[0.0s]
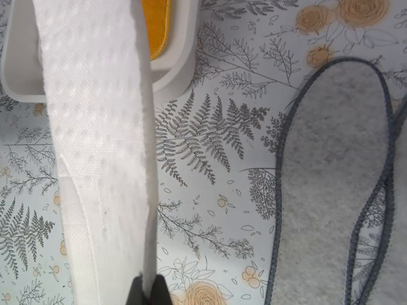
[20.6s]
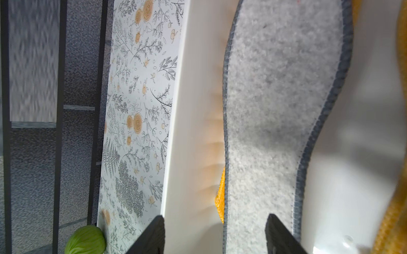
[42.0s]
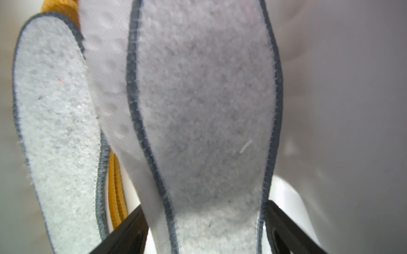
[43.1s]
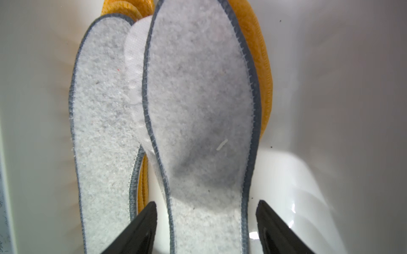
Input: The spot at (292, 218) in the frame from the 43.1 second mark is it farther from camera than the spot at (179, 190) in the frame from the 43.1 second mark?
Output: yes
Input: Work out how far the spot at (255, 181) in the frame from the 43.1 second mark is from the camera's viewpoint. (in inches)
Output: 5.4 inches
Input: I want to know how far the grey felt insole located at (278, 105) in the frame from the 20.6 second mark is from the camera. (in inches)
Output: 4.4 inches
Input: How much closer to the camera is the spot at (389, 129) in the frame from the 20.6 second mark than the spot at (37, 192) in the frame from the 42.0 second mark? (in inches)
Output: 0.9 inches
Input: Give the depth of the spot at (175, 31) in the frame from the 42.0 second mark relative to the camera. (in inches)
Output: 2.5 inches
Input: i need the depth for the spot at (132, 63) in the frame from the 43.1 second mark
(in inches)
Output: 4.4 inches
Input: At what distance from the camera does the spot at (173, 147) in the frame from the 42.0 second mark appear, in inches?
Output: 2.9 inches
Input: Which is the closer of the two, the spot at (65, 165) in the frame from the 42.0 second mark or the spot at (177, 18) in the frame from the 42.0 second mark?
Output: the spot at (177, 18) in the frame from the 42.0 second mark
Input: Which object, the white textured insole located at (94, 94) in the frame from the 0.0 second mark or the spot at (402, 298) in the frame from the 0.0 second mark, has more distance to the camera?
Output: the spot at (402, 298) in the frame from the 0.0 second mark
